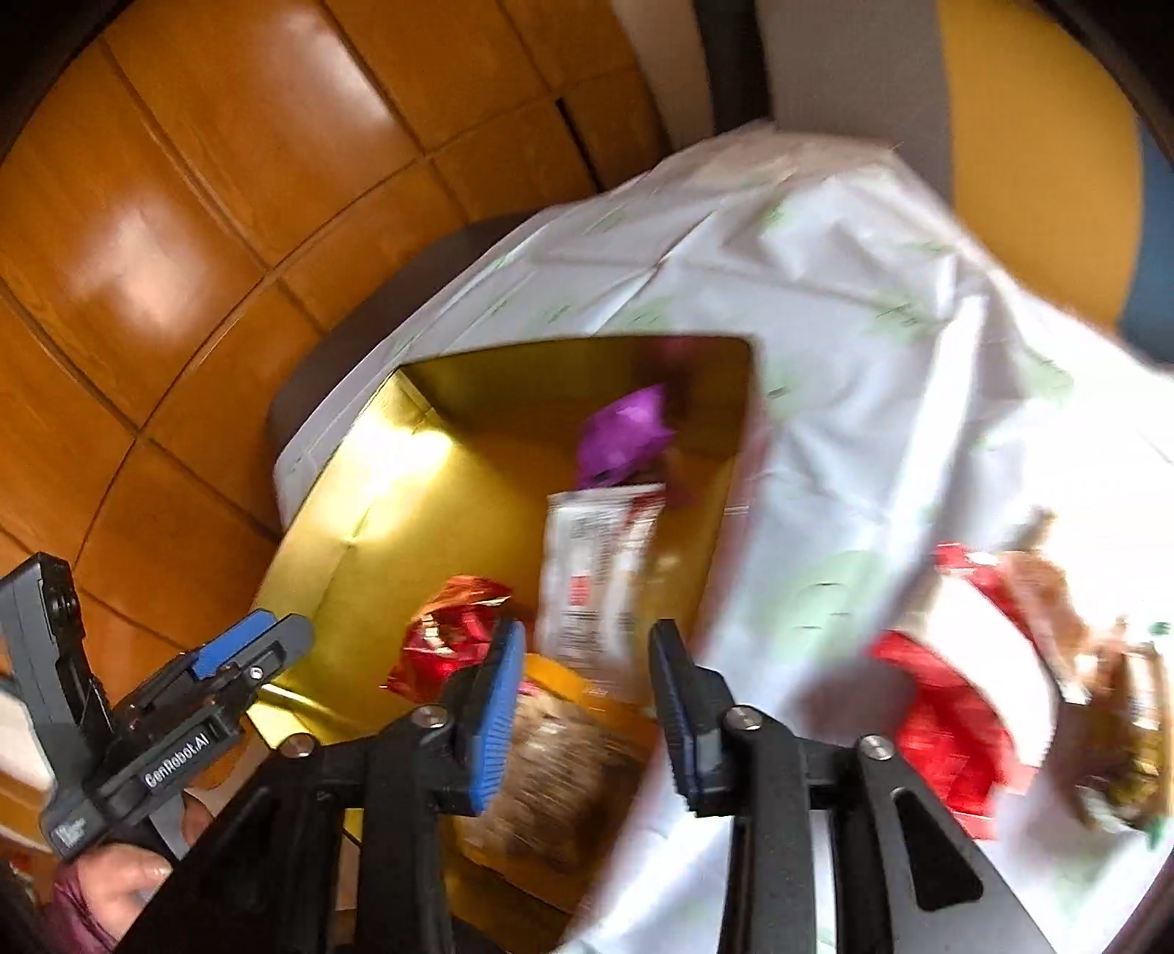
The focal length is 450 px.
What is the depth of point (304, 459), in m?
0.422
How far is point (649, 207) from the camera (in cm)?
43.9
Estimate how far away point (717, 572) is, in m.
0.142
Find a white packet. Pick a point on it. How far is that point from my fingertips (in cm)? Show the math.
Where the fingertips would meet: at (587, 637), depth ≈ 12.9 cm
White packet: at (601, 531), depth ≈ 18.6 cm
Ahead = object depth − fingertip depth = 18.6 − 12.9 = 5.7 cm
Right of the fingertips ≈ 0.6 cm
Down from the fingertips ≈ -2.9 cm
Distance = √(ahead² + right² + down²) = √(5.7² + 0.6² + (-2.9)²) = 6.4 cm
